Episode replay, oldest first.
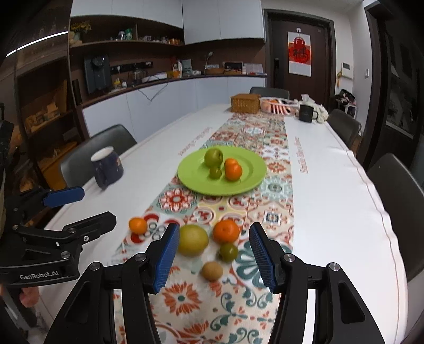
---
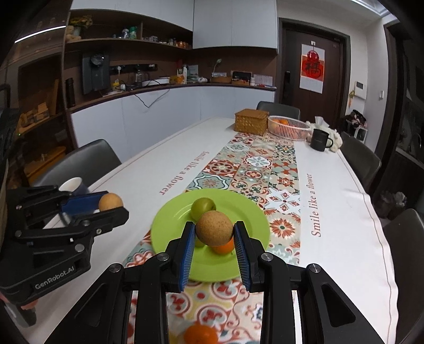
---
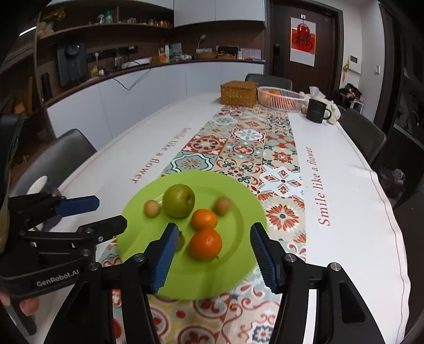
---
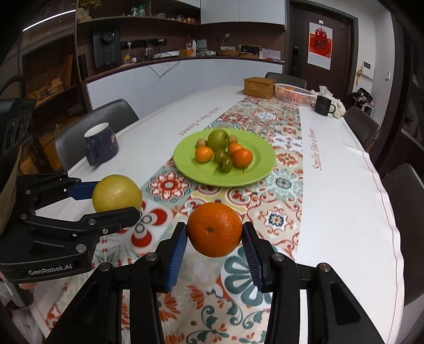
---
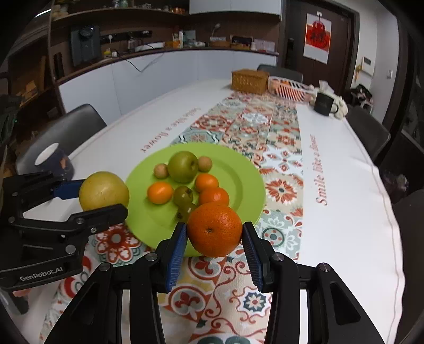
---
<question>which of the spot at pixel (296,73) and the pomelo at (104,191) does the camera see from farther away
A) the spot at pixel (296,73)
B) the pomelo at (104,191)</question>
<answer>A)</answer>
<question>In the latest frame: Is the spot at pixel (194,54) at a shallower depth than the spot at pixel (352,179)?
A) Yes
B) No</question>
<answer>B)</answer>
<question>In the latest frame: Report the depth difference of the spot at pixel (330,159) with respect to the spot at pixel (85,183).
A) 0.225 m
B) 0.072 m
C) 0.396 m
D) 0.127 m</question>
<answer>A)</answer>
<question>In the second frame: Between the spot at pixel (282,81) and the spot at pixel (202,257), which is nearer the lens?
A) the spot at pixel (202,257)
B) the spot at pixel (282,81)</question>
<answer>A)</answer>
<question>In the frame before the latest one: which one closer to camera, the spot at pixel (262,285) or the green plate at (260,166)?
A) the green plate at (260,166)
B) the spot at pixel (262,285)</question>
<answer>B)</answer>
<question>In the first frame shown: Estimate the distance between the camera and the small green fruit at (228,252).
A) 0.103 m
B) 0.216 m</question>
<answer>B)</answer>
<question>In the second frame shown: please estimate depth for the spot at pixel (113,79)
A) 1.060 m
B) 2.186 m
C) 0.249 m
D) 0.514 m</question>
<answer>A)</answer>
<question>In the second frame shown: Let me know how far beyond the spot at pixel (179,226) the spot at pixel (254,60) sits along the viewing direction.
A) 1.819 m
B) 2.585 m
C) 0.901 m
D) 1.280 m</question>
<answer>D)</answer>
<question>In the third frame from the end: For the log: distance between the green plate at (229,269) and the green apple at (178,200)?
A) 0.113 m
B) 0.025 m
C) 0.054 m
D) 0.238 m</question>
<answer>A)</answer>
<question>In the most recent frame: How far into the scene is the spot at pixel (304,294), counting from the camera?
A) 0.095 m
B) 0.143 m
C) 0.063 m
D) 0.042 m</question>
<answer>B)</answer>
